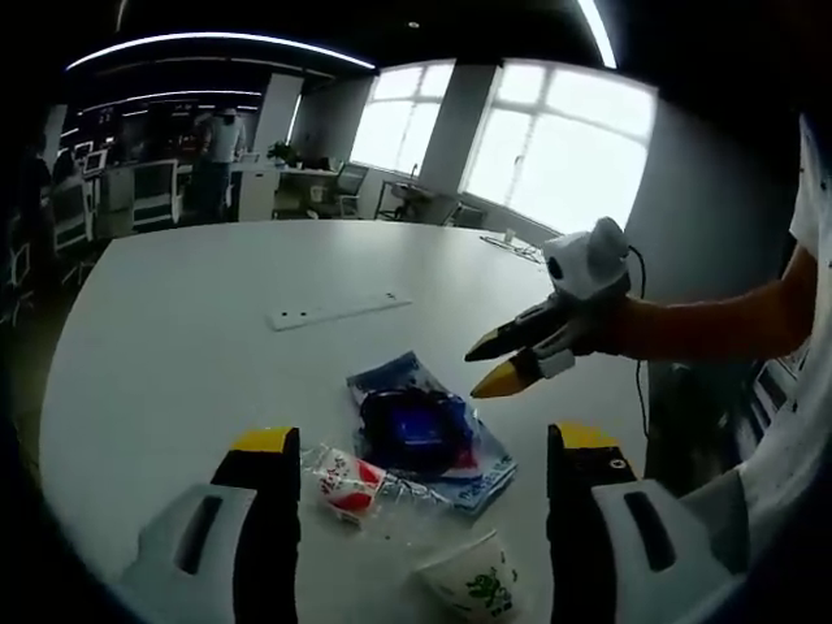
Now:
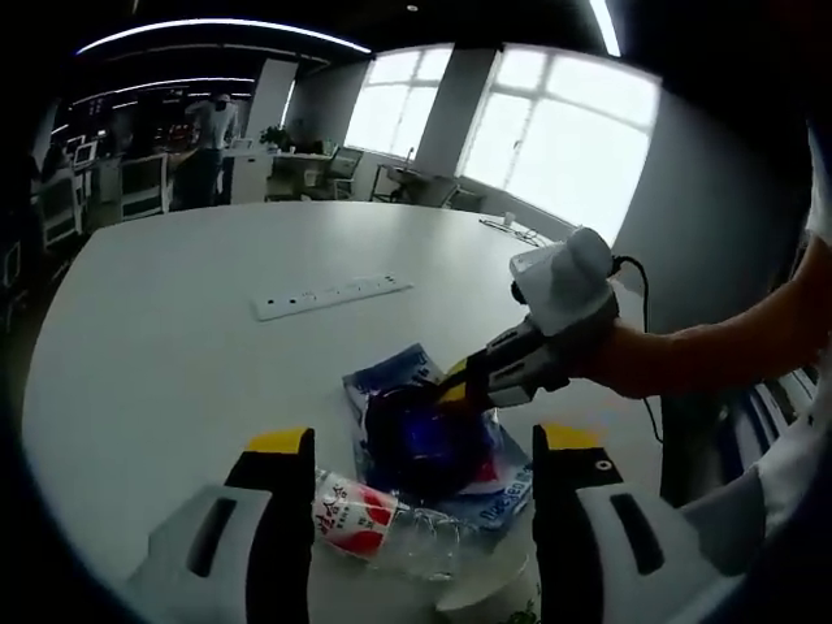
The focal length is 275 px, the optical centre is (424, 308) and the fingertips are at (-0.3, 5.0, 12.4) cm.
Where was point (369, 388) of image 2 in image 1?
[368, 387]
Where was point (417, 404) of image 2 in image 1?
[407, 402]
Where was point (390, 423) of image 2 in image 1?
[384, 416]
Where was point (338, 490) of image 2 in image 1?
[339, 461]
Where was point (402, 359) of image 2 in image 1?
[398, 364]
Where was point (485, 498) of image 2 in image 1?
[463, 482]
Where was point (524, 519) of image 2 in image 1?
[501, 502]
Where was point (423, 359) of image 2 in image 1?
[416, 364]
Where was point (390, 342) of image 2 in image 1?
[389, 349]
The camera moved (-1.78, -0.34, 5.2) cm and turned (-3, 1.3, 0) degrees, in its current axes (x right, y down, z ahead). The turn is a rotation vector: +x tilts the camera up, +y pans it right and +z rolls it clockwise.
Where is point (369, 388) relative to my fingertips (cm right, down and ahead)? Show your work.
Match in image 1: (368, 387)
Lens distortion: small
Corrected for the turn = (368, 387) rotated by (3, -1.3, 0) degrees = (362, 372)
Shift in y = 372 − 388 = -16 px
Pixels from centre = 372 − 308 = 64 px
Depth = (focal length × move down − pixels from centre × move ahead) ÷ shift = (275 × (-0.34) − 64 × 5.2) ÷ (-16) = (-93.5 − 332.8) ÷ (-16) = -426.3 ÷ (-16) = 26.6 cm
Right of the camera ≈ -5.5 cm
Down from the camera ≈ 8.0 cm
Offset = (right, down, depth) − fingertips = (-5.5, 8.0, 26.6) − (-0.3, 5.0, 12.4) = (-5.2, 3.0, 14.2) cm
If I closed now, would that point be between the fingertips? no
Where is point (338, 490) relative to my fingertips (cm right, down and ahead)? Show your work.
Match in image 1: (339, 461)
Lens distortion: too large to triangulate
Depth by eye ≈ 13.7 cm
Right of the camera ≈ -5.3 cm
Down from the camera ≈ 11.3 cm
Offset = (right, down, depth) − fingertips = (-5.3, 11.3, 13.7) − (-0.3, 5.0, 12.4) = (-5.0, 6.3, 1.3) cm
If I closed now, would that point be between the fingertips? no
